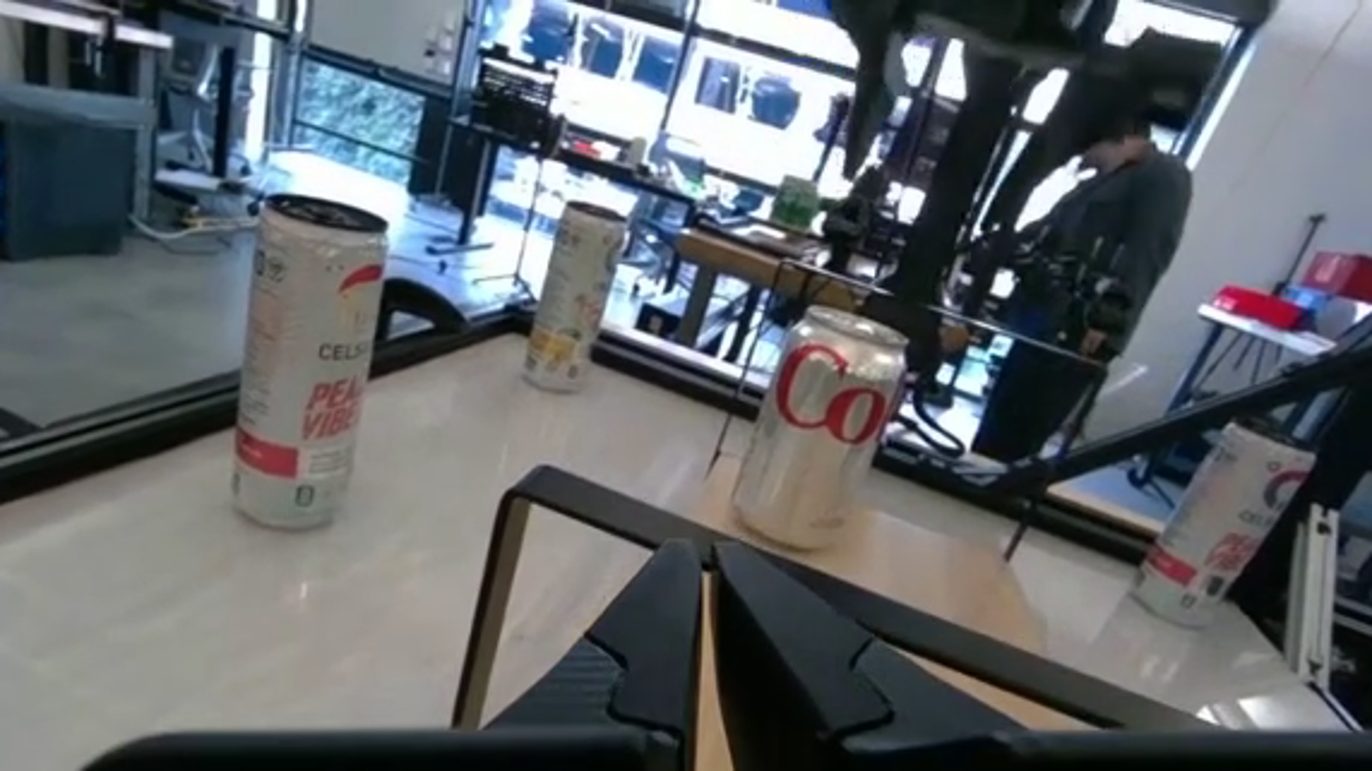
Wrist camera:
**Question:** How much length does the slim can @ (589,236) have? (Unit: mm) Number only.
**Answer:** 162

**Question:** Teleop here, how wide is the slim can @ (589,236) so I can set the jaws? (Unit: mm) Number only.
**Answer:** 53

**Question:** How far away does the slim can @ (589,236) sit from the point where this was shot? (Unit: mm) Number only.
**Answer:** 639

